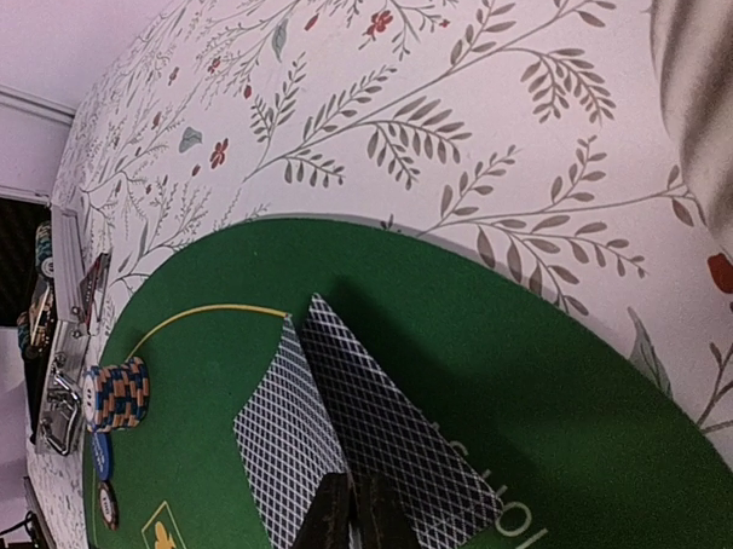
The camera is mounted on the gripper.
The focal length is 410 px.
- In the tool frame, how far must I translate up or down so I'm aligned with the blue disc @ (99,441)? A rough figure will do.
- The TCP, moving up or down in the gripper's frame to center on the blue disc @ (99,441), needs to go 134 mm down.
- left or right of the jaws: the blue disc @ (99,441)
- Aligning the TCP with the blue disc @ (99,441) requires a shift to the left.
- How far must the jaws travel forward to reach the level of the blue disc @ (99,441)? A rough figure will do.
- Projected onto the approach axis, the distance from the fingertips to the blue disc @ (99,441) comes to 117 mm.
